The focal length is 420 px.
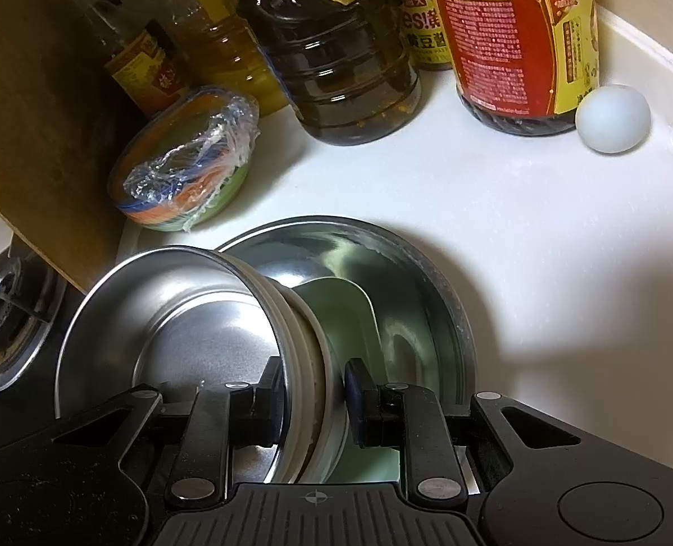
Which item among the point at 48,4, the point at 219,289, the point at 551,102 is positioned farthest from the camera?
the point at 48,4

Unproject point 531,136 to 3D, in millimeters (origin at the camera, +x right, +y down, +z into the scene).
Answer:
(138, -95, 263)

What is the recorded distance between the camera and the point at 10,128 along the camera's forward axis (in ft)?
0.75

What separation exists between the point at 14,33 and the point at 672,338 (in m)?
0.51

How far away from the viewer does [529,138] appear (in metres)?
0.27

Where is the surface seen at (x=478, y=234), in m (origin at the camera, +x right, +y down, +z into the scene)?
(0.085, -0.023, 0.243)

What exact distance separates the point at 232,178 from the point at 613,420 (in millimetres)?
296

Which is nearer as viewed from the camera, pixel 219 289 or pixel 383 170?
pixel 219 289

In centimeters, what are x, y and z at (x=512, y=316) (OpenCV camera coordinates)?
(9.3, 2.3, 20.9)

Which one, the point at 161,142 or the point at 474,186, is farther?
the point at 161,142

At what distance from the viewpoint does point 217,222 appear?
1.127 feet

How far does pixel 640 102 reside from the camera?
204 millimetres

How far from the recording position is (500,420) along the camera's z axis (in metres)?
0.08

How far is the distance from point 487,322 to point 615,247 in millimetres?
90

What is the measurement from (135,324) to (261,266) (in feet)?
0.34

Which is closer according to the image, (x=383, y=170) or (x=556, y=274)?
(x=556, y=274)

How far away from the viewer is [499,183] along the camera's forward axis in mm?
257

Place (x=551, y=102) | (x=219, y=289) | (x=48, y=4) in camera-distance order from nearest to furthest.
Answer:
1. (x=219, y=289)
2. (x=551, y=102)
3. (x=48, y=4)

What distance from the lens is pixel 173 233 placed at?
359 mm

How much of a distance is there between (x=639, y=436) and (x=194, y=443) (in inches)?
7.57

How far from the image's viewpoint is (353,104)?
0.30 metres

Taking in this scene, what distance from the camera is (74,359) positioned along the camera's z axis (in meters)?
0.14

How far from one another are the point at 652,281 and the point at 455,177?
14.7cm
